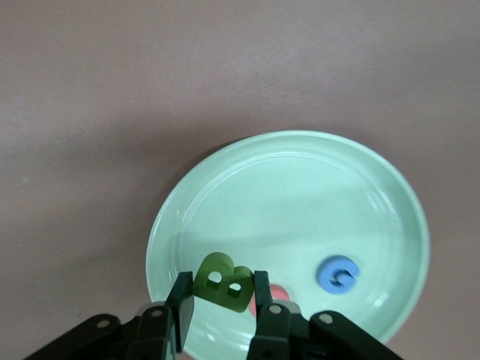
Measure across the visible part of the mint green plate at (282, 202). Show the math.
Real span ≈ 18.3 cm
Edges: (164, 203), (428, 250)
Span in pixels = √((428 − 164)² + (250 − 203)²) = 268 px
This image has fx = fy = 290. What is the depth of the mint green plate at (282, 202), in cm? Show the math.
Depth = focal length × real span ÷ span in pixels = 290 × 18.3 ÷ 268 = 19.8 cm
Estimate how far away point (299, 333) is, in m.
0.109
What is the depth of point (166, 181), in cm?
20.7
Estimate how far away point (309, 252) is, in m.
0.222
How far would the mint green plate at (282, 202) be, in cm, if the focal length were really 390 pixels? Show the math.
Depth = focal length × real span ÷ span in pixels = 390 × 18.3 ÷ 268 = 26.6 cm
